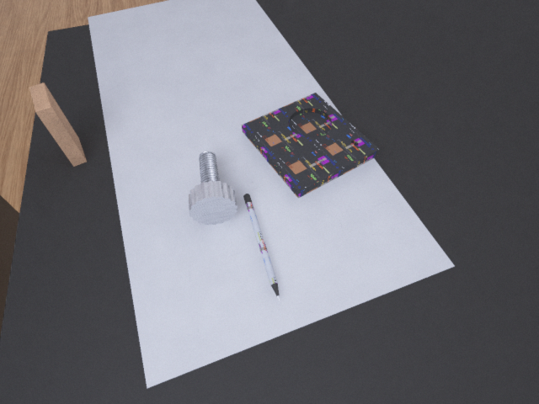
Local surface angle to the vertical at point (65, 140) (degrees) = 0
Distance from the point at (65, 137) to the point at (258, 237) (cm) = 24.5
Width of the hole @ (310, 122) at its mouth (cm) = 5.4
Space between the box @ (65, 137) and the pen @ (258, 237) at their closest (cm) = 20.2
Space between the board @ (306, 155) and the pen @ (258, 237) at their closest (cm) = 4.3
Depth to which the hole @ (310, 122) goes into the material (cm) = 0.6
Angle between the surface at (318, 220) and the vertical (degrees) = 90
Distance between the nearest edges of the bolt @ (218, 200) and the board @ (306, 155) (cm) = 5.5
